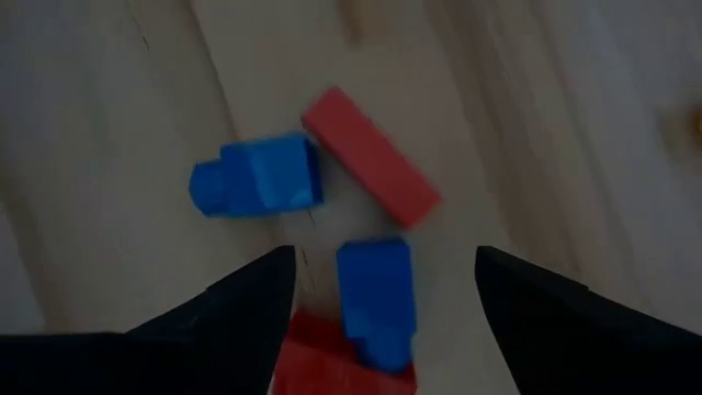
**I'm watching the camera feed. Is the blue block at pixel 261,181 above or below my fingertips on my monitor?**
above

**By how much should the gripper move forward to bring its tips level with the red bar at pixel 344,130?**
3.0 inches

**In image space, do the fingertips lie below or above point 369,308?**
above

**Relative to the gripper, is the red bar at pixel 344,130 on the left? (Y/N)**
Y

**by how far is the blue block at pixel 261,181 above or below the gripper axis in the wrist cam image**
0.3 inches up

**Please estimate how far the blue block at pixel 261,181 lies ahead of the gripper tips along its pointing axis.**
2.0 inches

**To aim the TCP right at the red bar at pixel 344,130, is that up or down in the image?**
up

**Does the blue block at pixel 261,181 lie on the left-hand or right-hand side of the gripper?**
left

